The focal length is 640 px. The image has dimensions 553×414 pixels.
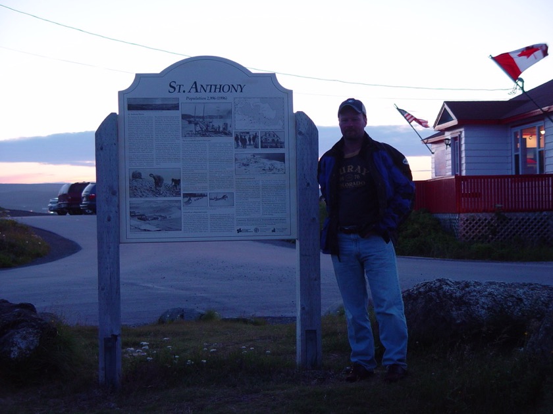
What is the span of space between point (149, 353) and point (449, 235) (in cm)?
1544

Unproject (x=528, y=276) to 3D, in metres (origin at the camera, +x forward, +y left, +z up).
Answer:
(12.69, -5.00, -1.39)

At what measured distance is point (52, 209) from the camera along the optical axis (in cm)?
4072

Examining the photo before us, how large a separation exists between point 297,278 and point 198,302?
5.32 metres

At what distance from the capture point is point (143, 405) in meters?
4.45

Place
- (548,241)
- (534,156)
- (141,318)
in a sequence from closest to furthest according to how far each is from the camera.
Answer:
(141,318) → (548,241) → (534,156)

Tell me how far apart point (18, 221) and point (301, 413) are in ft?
82.6

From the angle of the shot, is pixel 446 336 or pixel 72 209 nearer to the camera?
pixel 446 336

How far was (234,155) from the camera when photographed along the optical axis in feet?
17.5

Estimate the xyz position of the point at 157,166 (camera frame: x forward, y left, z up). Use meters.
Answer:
(5.21, 0.98, 0.33)

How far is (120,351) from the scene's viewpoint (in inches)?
197

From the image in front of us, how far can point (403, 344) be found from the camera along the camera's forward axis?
4664 millimetres

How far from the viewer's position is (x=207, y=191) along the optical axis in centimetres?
529

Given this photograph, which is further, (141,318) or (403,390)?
(141,318)

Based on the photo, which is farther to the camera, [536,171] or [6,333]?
[536,171]

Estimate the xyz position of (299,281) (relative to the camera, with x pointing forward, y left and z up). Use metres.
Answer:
(5.32, -0.19, -0.62)

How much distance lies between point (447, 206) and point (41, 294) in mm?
13081

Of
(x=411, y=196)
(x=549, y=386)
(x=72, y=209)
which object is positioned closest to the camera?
(x=549, y=386)

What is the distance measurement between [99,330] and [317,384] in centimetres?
174

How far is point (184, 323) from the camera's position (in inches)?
311

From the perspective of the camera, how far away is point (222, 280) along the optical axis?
13258 mm

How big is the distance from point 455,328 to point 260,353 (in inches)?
68.0

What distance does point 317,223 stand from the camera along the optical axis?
5355mm
